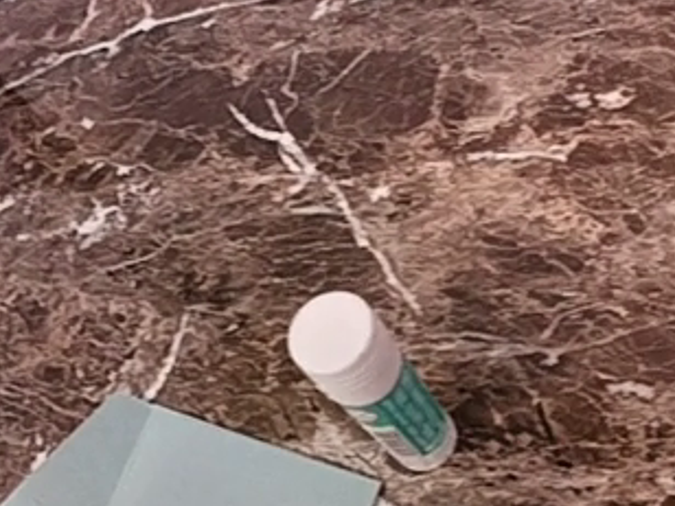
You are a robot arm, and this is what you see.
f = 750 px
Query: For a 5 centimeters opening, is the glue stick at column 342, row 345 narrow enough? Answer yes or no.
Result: yes
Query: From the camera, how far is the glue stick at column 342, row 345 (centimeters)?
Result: ~18.7 centimeters
